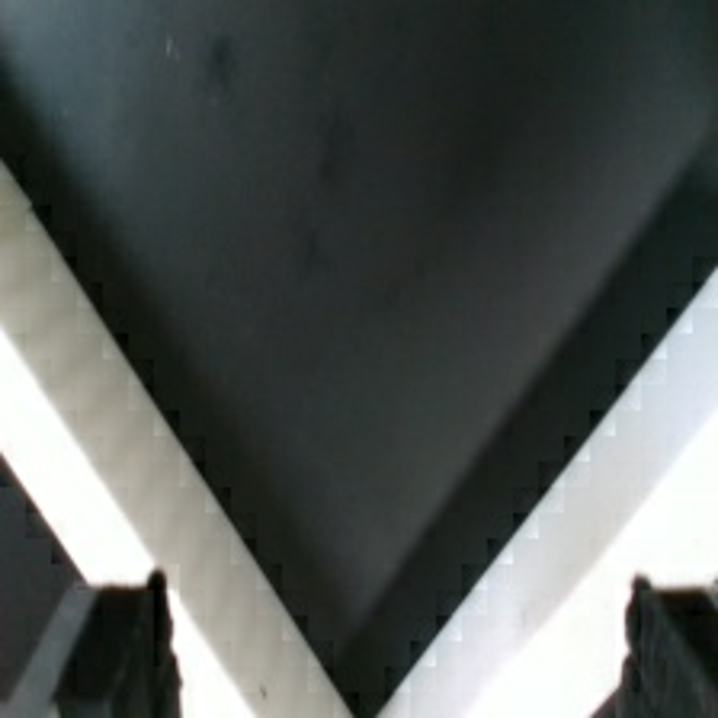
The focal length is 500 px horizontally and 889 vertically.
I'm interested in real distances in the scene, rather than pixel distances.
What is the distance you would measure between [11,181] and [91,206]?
26 mm

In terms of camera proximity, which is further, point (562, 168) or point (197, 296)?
point (197, 296)

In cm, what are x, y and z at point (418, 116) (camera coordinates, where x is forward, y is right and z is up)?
(14.2, 1.5, 3.7)

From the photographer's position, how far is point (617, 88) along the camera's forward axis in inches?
5.25

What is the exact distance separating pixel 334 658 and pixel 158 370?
0.083 meters

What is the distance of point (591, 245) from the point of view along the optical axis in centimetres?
14.2

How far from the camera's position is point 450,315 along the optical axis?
0.497 ft

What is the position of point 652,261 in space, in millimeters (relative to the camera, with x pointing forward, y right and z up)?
(140, 79, 14)

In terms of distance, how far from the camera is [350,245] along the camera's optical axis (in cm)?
15.2

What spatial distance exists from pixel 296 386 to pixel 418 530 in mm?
48

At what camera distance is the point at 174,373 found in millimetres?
169

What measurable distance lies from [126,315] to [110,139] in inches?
1.25

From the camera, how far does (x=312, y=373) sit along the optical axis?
16.2cm

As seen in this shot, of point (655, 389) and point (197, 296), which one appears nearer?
point (655, 389)

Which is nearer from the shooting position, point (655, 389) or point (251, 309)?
point (655, 389)

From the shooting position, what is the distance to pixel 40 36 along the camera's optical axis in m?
0.153

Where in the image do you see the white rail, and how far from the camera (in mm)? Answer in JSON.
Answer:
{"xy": [129, 450], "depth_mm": 157}

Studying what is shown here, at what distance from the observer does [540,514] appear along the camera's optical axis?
154 mm
